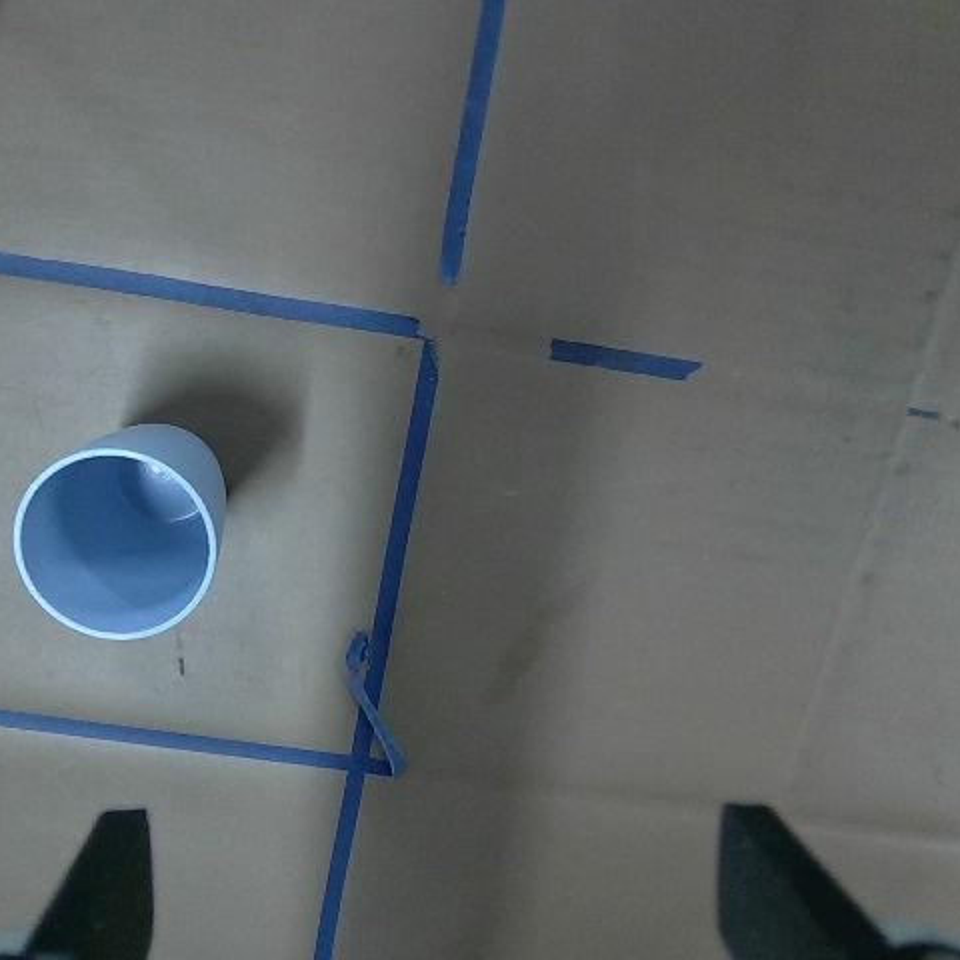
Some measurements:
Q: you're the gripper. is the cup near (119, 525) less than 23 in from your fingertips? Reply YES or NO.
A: YES.
